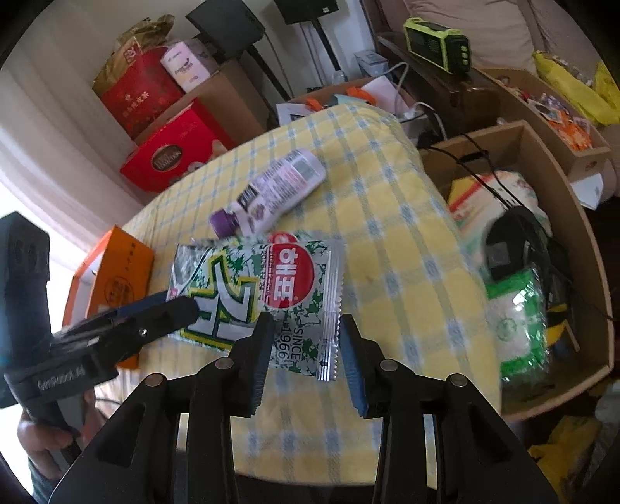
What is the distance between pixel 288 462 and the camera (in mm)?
112

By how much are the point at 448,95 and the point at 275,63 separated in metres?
0.691

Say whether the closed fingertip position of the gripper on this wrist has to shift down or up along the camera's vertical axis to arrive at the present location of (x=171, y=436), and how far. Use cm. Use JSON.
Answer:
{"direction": "down", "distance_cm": 2.0}

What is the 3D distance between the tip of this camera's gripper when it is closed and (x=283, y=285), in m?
0.024

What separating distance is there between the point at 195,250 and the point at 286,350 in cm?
9.6

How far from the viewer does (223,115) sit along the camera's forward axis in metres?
0.574

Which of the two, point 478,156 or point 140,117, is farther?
point 140,117

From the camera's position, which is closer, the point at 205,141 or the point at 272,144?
the point at 272,144

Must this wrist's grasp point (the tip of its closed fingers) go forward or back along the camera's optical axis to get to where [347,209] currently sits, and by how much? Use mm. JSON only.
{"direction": "forward", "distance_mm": 63}

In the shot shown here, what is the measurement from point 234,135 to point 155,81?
0.318m

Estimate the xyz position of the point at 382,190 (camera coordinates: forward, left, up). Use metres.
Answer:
(0.185, -0.065, 0.055)

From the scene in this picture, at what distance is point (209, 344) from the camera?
0.460 ft

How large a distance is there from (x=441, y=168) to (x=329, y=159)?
21.7 centimetres

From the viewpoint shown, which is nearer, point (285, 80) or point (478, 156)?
point (478, 156)

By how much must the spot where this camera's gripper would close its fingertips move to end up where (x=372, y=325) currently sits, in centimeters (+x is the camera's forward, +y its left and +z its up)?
(1.5, -4.2, -0.7)

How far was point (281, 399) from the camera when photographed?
0.142 metres

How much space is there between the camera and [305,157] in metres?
0.197

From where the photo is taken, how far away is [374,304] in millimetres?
149

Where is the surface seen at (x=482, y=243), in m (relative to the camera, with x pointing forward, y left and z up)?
(0.290, -0.273, 0.022)

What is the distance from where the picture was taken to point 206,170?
0.336 meters

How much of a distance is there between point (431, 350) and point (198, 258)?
0.164 metres

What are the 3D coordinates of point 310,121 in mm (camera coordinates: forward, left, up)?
(282, -8, 182)

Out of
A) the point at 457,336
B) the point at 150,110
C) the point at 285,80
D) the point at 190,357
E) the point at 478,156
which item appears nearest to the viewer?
the point at 457,336

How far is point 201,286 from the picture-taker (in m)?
0.151

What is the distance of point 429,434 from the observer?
94mm

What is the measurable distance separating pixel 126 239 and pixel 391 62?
83.9cm

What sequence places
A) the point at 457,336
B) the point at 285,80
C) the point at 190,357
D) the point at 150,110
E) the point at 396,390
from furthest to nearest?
the point at 285,80
the point at 150,110
the point at 190,357
the point at 457,336
the point at 396,390
